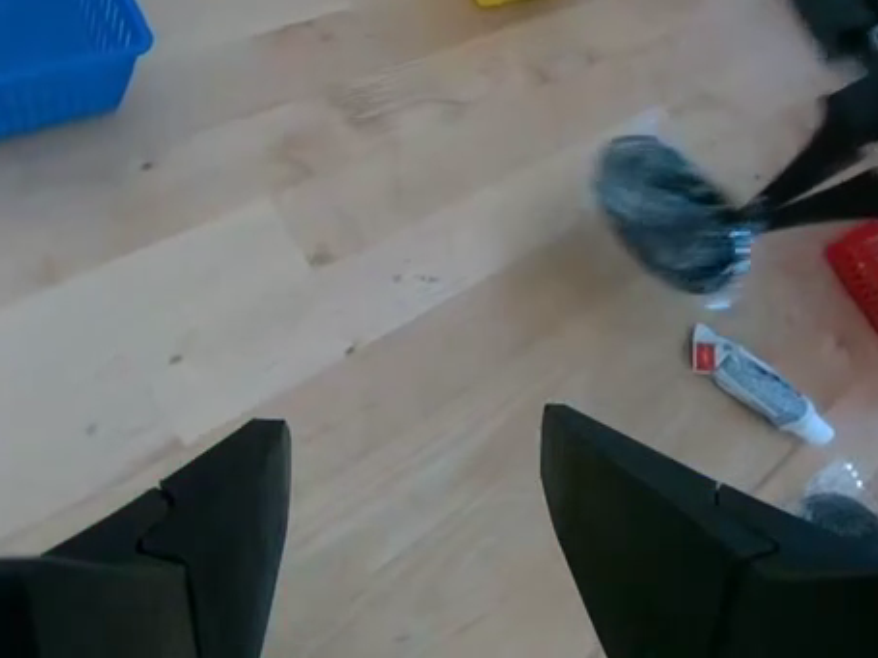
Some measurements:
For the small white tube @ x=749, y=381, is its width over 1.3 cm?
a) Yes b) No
a

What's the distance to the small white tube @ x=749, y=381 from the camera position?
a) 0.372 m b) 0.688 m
a

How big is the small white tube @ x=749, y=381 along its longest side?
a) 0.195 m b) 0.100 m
b

